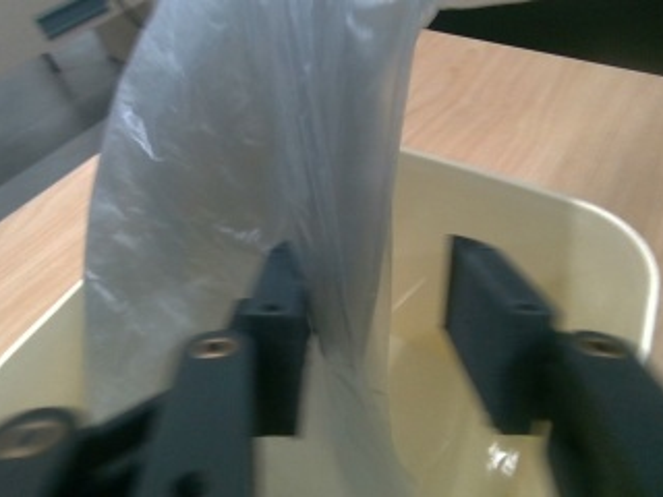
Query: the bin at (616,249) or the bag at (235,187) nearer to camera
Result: The nearer to the camera, of the bin at (616,249) and the bag at (235,187), is the bag.
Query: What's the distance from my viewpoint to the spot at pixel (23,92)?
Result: The depth at the spot at pixel (23,92) is 178.7 cm.
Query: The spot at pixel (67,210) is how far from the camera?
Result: From where the picture was taken, the spot at pixel (67,210) is about 39.6 cm away.
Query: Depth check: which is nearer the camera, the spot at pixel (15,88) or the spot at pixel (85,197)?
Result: In this photo, of the spot at pixel (15,88) and the spot at pixel (85,197), the one closer to the camera is the spot at pixel (85,197).
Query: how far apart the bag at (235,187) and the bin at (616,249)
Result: In the real scene, the bag at (235,187) and the bin at (616,249) are separated by 11.5 cm, point to point.
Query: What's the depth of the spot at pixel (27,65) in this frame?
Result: The distance between the lens and the spot at pixel (27,65) is 192.9 cm.
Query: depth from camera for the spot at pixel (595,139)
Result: The spot at pixel (595,139) is at a depth of 36.7 cm.
